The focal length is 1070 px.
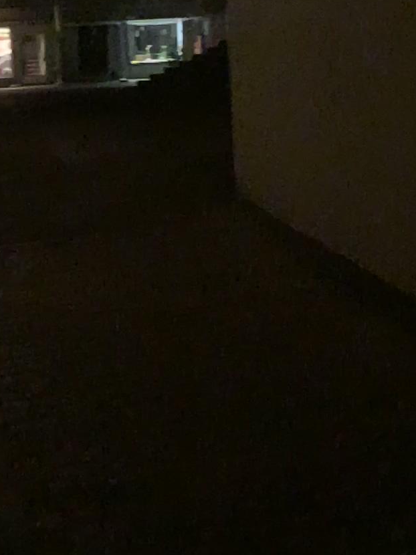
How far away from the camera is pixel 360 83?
4.72m

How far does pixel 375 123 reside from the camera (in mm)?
4592

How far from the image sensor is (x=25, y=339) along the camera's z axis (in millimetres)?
4560

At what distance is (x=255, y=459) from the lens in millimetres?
3372

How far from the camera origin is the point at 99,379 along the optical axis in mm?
4085

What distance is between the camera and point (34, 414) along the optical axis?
149 inches

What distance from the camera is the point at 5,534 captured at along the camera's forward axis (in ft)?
9.68

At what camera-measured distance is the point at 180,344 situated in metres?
4.43

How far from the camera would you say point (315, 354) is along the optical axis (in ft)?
14.0
